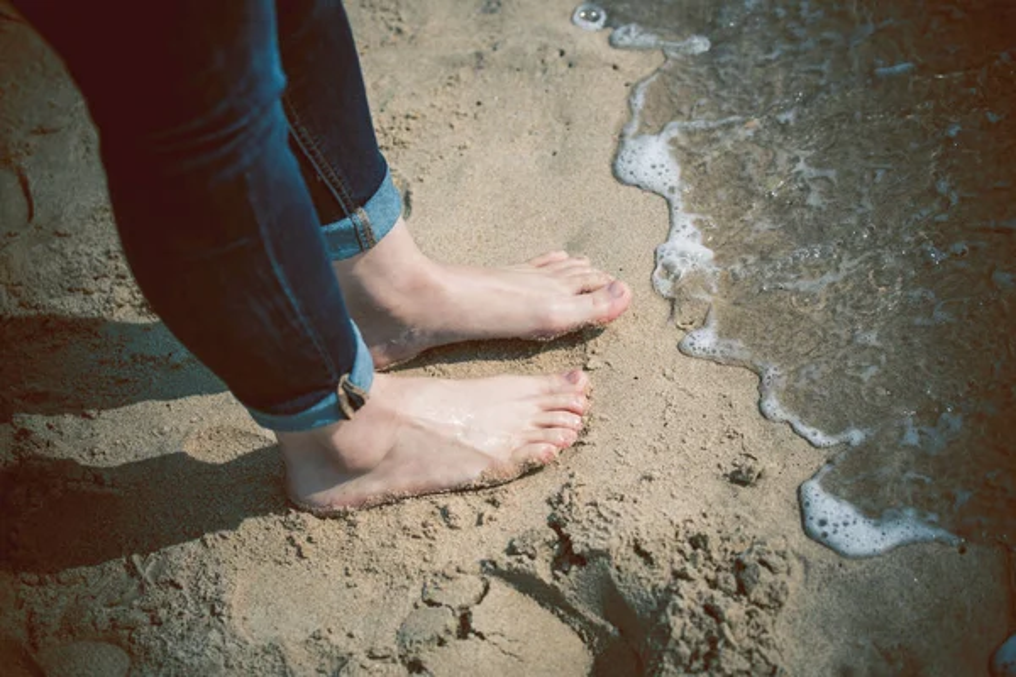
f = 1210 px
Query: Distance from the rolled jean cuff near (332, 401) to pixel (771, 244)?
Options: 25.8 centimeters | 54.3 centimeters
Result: 54.3 centimeters
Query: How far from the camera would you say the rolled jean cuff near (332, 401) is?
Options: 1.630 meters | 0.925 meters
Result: 0.925 meters
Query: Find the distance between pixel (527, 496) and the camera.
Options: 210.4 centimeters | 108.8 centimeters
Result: 108.8 centimeters
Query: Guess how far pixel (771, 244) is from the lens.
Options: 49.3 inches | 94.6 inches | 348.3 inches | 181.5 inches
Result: 49.3 inches
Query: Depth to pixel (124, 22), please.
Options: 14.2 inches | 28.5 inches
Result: 28.5 inches
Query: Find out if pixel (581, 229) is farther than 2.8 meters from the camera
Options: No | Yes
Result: No
